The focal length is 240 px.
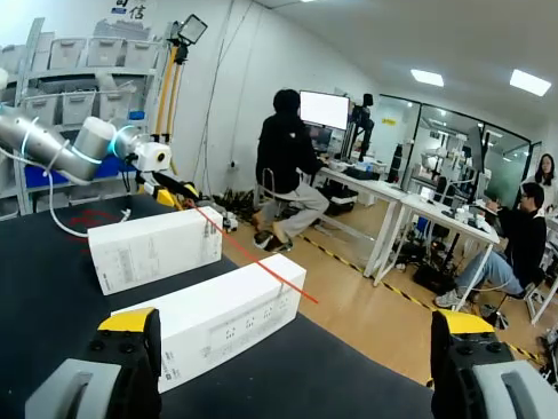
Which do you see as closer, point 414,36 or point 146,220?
point 146,220

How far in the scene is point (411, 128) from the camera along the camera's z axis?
492.5 cm

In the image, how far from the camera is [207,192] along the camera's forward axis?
9.660 feet

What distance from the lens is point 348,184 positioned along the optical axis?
1843mm

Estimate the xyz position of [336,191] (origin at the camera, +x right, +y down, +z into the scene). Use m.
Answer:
(0.791, -0.244, 3.244)

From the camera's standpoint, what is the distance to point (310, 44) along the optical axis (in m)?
3.212

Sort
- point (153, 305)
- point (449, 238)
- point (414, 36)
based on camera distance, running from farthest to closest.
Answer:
point (449, 238) → point (414, 36) → point (153, 305)

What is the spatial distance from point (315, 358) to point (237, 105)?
2973 millimetres

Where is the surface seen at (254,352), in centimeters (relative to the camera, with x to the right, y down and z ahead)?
(-4.1, 21.6, 32.0)

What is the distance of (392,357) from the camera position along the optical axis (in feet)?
3.604

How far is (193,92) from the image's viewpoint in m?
2.315

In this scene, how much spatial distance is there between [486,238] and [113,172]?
8.793 ft

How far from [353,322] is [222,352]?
1346mm

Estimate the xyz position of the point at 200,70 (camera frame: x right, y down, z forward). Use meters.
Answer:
(-0.894, -1.528, 2.256)

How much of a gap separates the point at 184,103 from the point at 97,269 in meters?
2.433

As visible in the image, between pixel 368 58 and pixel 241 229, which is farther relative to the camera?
pixel 368 58

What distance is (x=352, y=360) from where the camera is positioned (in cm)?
31.9

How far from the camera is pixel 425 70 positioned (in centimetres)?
316.8

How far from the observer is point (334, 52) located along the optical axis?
3652mm

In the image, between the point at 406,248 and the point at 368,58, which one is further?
the point at 368,58

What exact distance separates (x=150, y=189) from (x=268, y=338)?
407 mm

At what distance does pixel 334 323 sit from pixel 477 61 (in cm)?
357.8

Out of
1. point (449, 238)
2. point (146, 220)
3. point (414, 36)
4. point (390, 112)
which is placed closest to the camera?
point (146, 220)
